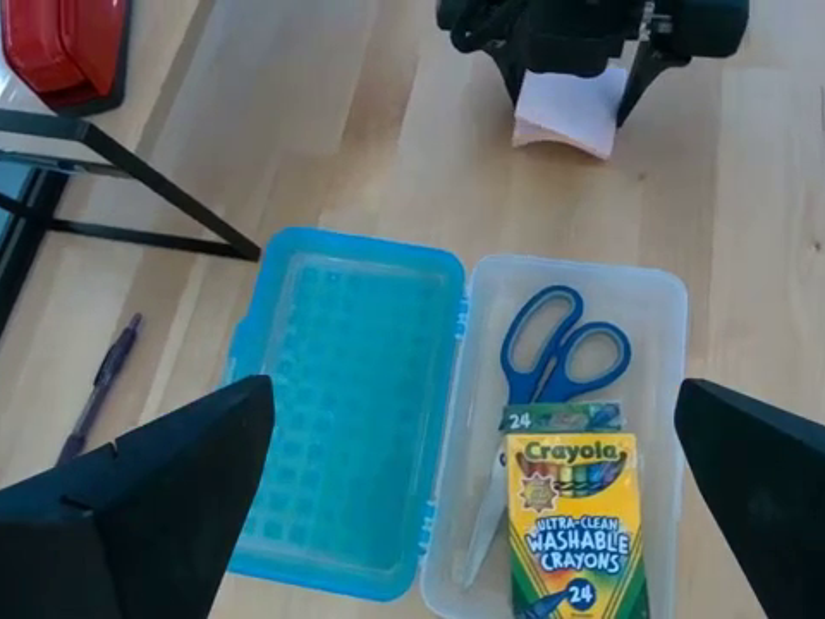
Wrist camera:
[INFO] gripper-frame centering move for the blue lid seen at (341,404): 7 centimetres left / 13 centimetres down
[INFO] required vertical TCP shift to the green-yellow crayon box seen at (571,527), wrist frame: 15 centimetres down
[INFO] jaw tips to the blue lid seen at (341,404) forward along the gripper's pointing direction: 23 centimetres
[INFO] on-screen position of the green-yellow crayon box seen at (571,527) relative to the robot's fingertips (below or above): below
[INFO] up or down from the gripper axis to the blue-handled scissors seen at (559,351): down
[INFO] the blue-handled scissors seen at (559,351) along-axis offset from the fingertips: 23 centimetres
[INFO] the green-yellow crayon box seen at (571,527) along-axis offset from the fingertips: 15 centimetres
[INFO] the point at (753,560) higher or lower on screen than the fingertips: lower
